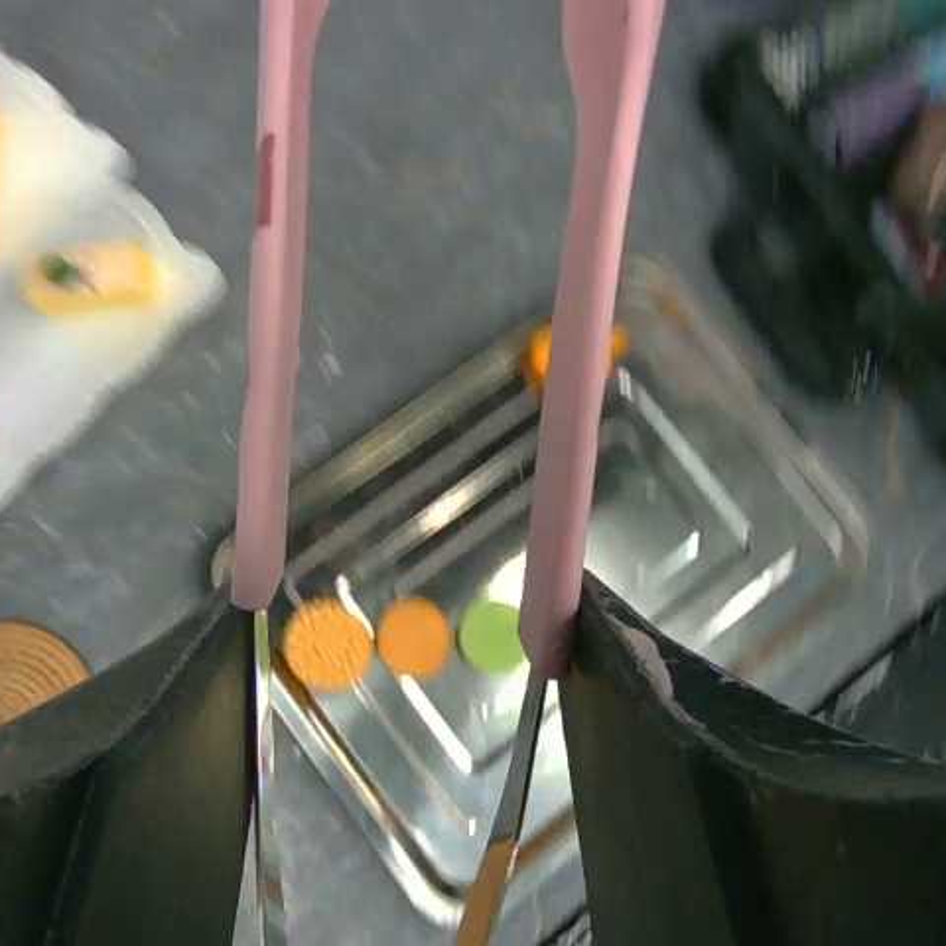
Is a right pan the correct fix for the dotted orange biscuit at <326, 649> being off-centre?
no
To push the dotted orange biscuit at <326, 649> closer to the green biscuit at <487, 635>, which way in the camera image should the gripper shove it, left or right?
right
